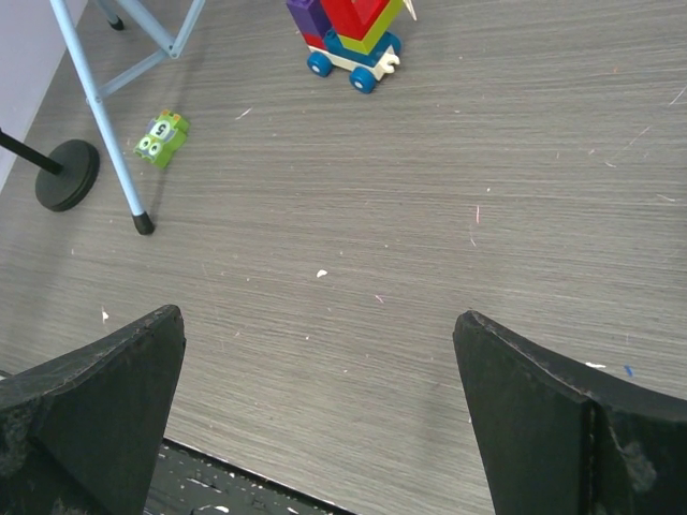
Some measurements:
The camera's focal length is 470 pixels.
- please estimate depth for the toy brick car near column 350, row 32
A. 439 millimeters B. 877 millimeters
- A. 439 millimeters
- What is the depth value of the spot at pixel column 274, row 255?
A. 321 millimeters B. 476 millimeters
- B. 476 millimeters
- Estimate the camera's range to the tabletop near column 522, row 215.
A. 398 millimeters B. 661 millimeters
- A. 398 millimeters
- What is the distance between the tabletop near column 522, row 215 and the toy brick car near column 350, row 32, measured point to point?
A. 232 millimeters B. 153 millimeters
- A. 232 millimeters
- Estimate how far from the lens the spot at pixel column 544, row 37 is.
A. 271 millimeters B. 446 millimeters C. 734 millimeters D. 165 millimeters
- B. 446 millimeters
